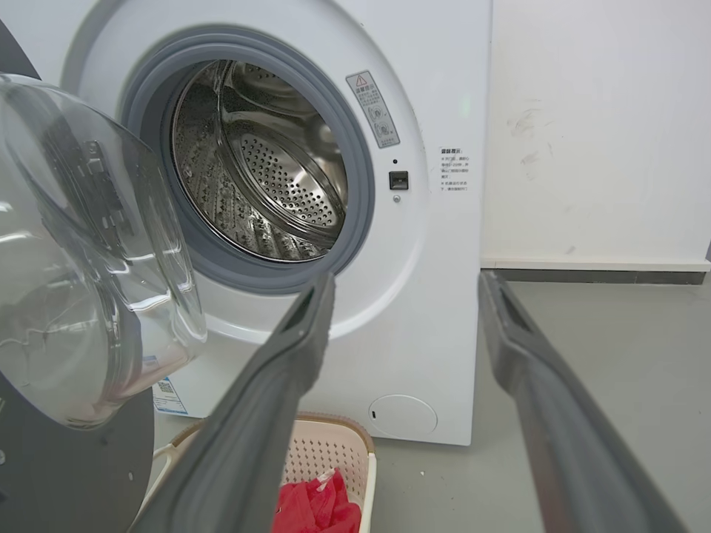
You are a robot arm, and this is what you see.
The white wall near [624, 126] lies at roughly 80.4 cm from the camera.
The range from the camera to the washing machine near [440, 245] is 43.1 cm.
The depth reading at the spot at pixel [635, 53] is 73.3 cm.
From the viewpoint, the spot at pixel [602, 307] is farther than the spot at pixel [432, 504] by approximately 34.9 cm.
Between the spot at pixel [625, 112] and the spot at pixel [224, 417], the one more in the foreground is the spot at pixel [224, 417].
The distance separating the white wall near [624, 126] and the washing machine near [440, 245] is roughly 73.5 cm.
